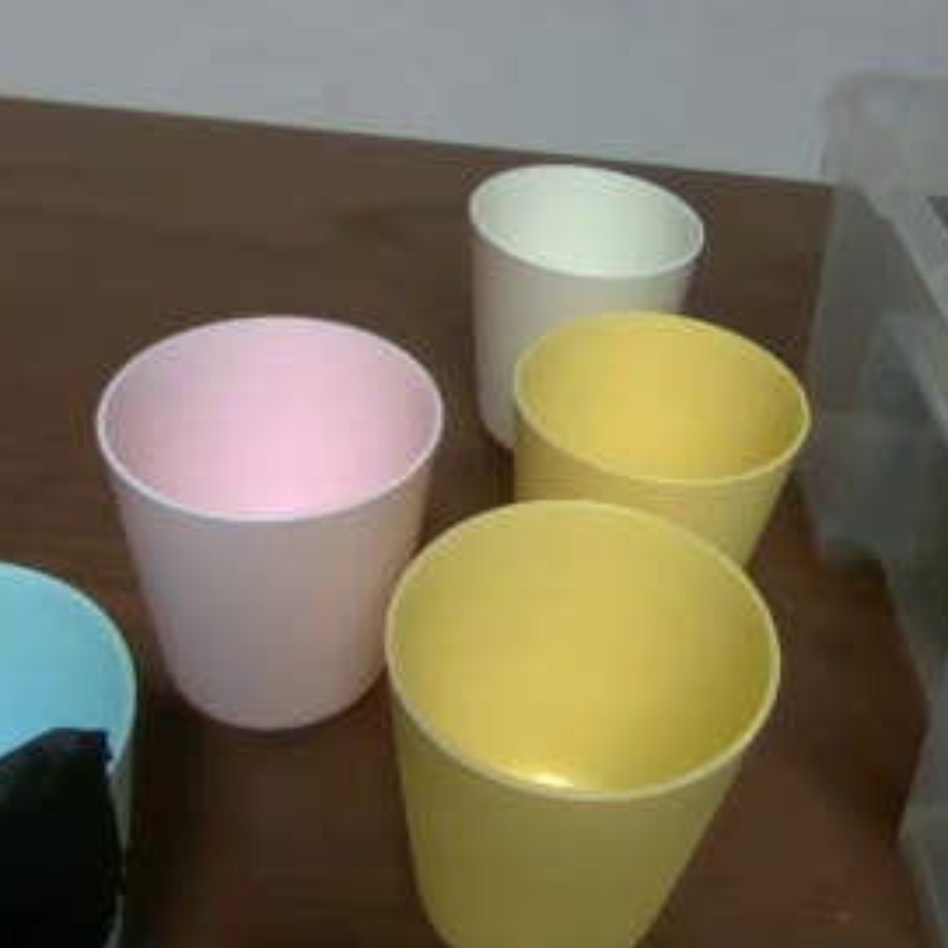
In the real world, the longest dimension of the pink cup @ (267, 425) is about 100 millimeters.
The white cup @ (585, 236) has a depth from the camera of 390 millimeters.
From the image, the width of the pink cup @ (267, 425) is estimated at 62 millimeters.
